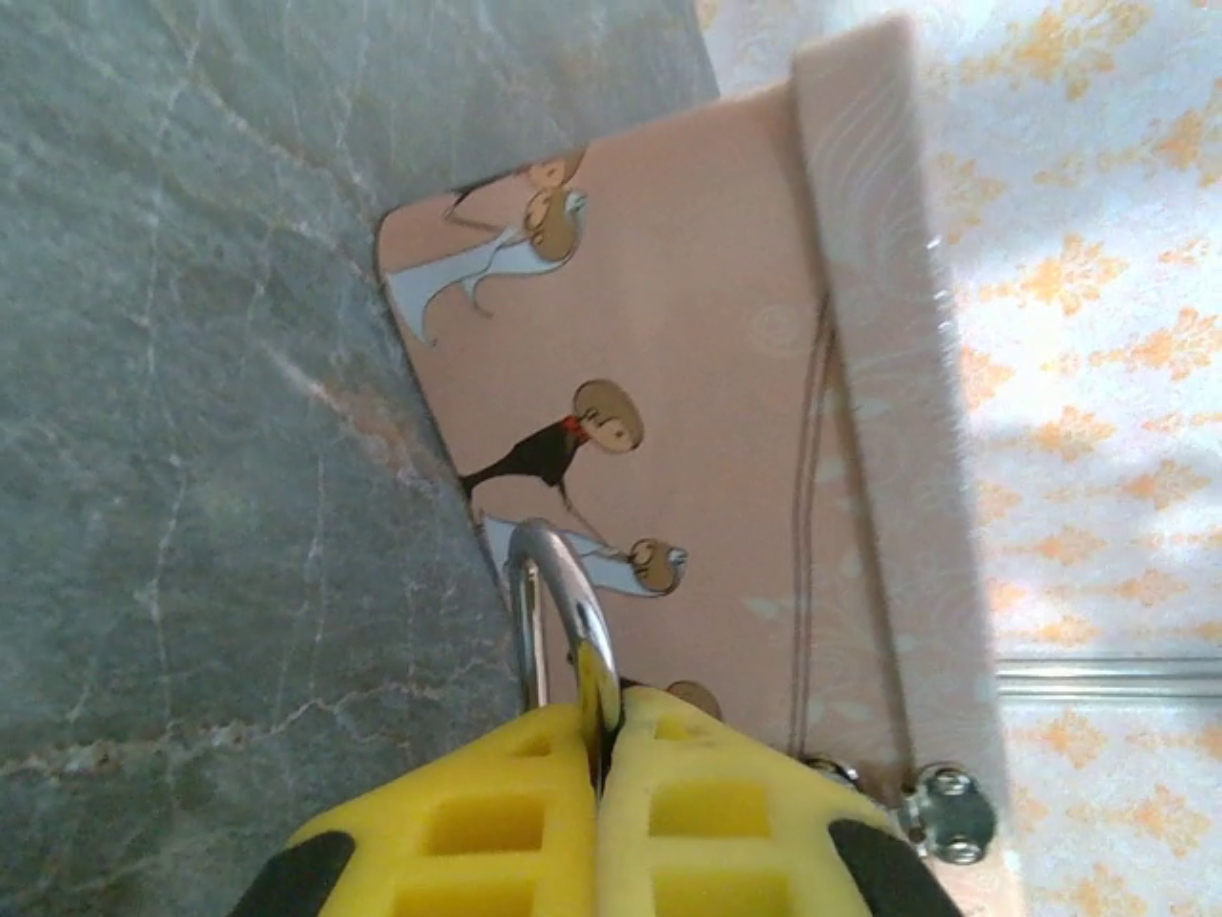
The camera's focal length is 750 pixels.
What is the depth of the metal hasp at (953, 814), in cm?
11.6
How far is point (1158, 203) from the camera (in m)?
0.407
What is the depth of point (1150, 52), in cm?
35.6
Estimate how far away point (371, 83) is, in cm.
13.0
